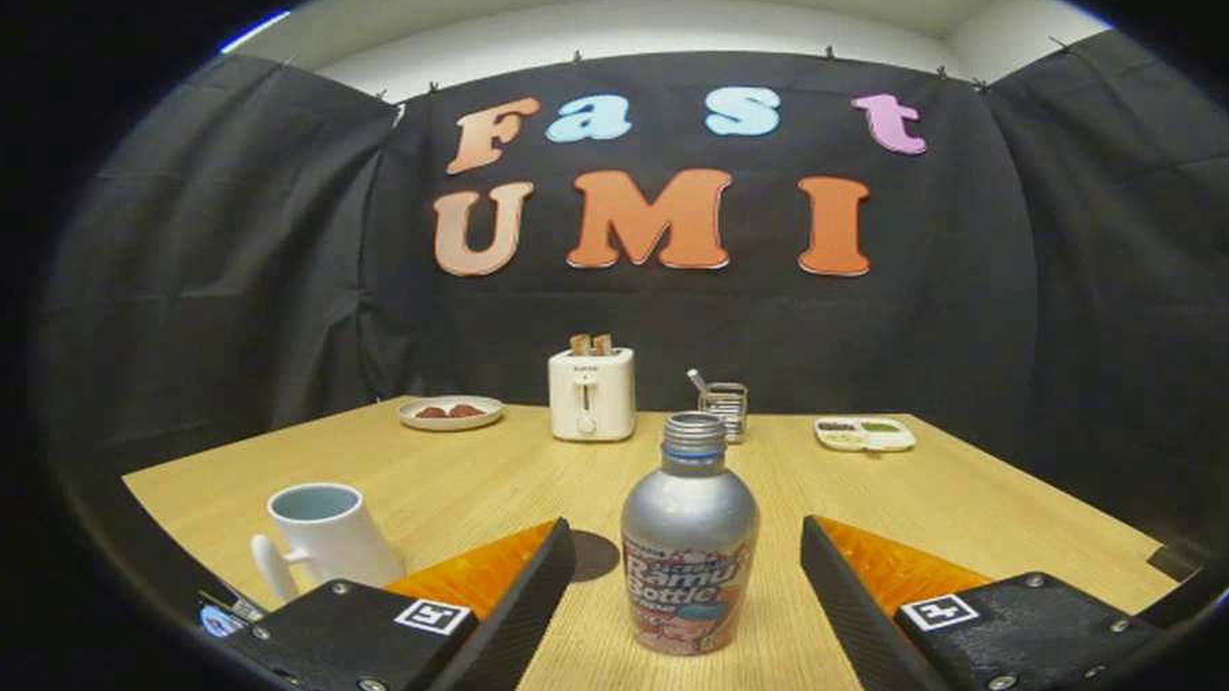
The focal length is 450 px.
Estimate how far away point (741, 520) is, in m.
0.182
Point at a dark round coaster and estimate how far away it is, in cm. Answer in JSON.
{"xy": [594, 556], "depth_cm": 32.1}
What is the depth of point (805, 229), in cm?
83.9
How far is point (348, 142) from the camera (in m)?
0.745
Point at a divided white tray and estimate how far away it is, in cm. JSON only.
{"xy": [865, 434], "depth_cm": 60.6}
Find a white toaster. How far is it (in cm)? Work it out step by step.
Location: (591, 392)
Endpoints: (548, 397), (633, 393)
Span in the image = √((633 - 548)² + (397 - 393)²) = 85 px
Real span ≈ 12.3 cm
Depth = focal length · real span / span in the image = 450 · 12.3 / 85 = 65.1 cm
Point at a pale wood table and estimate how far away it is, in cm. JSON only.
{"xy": [950, 504], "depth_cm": 38.0}
